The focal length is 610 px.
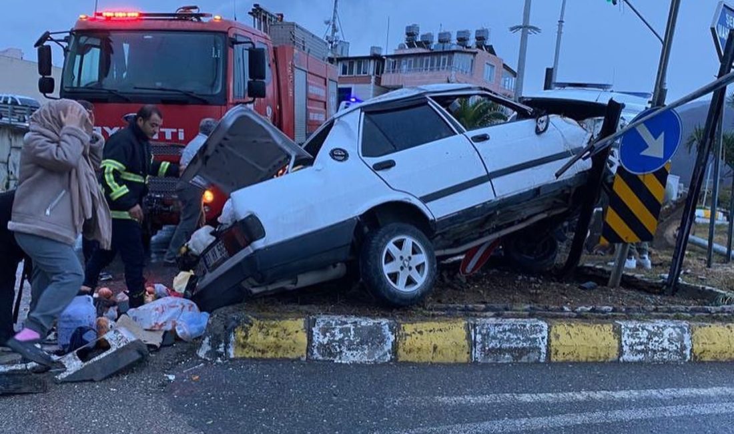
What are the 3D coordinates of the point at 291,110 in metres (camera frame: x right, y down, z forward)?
(-1.13, -1.60, 9.23)

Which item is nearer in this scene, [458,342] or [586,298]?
[458,342]

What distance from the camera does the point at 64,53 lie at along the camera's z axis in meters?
7.67

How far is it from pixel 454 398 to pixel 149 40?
5789mm

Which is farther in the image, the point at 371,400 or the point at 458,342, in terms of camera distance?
the point at 458,342

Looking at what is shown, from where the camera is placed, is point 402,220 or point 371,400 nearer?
point 371,400

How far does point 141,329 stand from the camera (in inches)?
178

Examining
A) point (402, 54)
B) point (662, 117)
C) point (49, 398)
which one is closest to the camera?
point (49, 398)

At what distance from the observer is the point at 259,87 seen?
7.43 meters

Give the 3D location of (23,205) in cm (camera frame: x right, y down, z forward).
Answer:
(-215, -7, 382)

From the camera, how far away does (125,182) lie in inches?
202

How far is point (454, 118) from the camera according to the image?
5.36 metres

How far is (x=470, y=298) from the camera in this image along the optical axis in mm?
5508

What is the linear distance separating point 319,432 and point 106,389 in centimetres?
140

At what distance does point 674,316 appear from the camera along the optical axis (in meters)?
4.98

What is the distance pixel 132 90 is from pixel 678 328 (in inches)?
247

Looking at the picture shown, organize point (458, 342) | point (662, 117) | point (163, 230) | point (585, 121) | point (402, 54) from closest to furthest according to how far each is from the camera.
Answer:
1. point (458, 342)
2. point (662, 117)
3. point (585, 121)
4. point (163, 230)
5. point (402, 54)

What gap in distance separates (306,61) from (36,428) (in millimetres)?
7780

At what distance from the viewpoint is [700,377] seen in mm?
4305

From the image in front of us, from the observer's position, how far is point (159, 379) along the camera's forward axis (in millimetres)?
3928

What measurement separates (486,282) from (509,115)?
1721 mm

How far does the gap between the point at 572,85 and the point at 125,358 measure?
13409 mm

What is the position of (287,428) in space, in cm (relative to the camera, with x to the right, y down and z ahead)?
(-44, 116, 337)
